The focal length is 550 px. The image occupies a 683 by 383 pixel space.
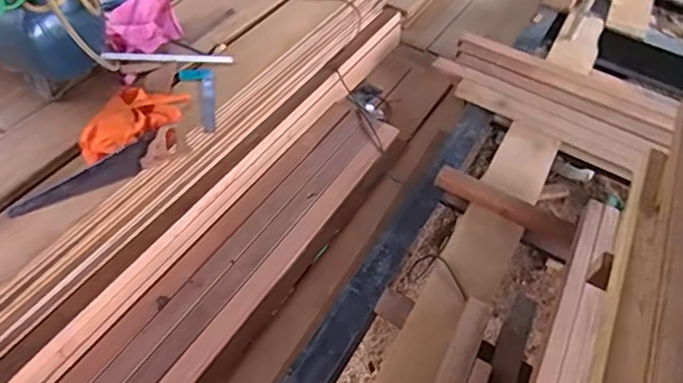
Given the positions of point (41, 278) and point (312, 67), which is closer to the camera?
point (41, 278)

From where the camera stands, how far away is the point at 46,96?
168.0cm

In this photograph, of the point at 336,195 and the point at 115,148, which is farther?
the point at 336,195

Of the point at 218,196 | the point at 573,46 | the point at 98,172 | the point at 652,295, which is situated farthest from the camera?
the point at 573,46

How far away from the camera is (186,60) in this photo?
6.127 ft

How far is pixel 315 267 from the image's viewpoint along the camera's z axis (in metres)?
1.78

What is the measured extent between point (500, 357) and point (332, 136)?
40.67 inches

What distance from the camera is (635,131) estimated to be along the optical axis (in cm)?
224.2

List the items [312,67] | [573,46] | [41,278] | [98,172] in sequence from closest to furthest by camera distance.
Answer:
1. [41,278]
2. [98,172]
3. [312,67]
4. [573,46]

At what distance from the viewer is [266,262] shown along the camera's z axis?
171.0 cm

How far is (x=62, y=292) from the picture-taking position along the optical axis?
1428 millimetres

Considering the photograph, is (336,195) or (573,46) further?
(573,46)

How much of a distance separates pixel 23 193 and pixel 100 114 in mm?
303

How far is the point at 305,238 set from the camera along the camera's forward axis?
5.838 ft

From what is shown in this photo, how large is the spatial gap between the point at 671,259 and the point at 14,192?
151.2 centimetres

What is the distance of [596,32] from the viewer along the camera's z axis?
8.661ft

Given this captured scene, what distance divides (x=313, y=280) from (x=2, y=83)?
114.0 centimetres

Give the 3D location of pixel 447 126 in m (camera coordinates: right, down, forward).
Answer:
(0.431, -0.264, 2.268)

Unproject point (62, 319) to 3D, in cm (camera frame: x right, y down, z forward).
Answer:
(-73.4, 33.6, 144.1)

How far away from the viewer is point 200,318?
61.94 inches

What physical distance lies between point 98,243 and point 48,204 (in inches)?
6.31

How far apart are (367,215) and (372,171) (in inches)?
7.96

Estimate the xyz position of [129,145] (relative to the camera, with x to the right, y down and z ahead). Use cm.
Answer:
(-59.2, -12.8, 152.9)
